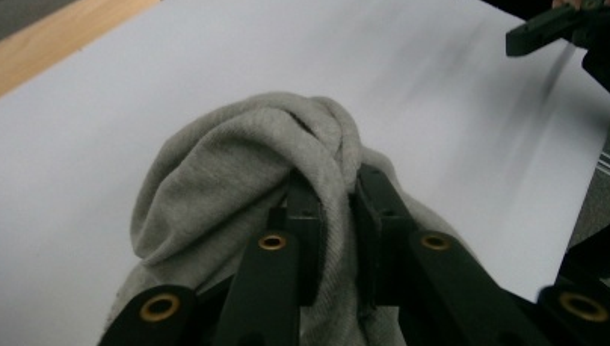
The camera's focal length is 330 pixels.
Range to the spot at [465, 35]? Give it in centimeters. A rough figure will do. Roughly 41 cm.
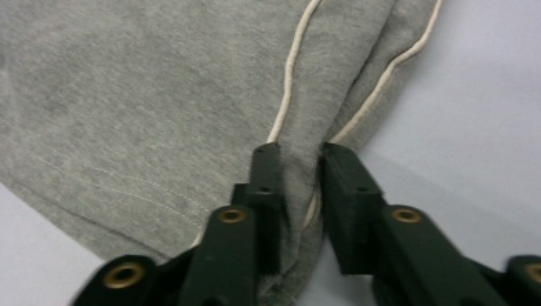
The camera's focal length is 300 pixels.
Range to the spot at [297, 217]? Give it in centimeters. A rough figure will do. Roughly 9 cm.
